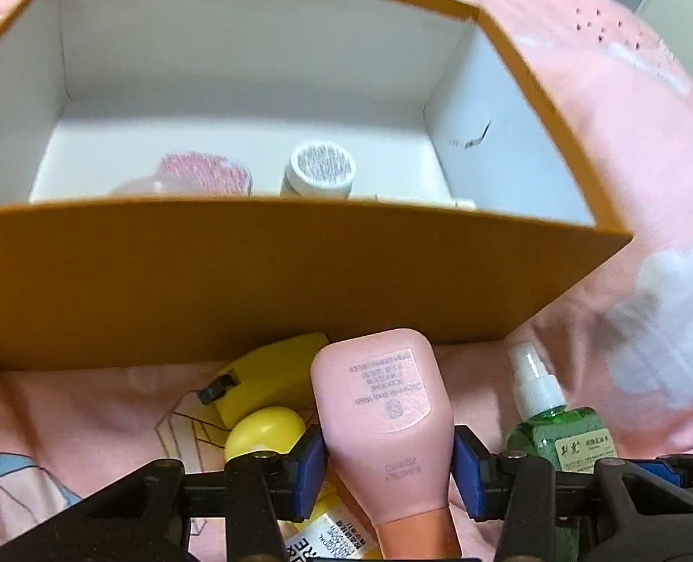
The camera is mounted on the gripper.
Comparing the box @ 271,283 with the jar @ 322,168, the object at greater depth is the jar.
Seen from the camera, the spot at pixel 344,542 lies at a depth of 14.7 cm.
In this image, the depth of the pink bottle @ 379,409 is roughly 13.0 cm.
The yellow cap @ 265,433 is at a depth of 17.1 cm.
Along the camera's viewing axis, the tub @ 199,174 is 24.6 cm out.
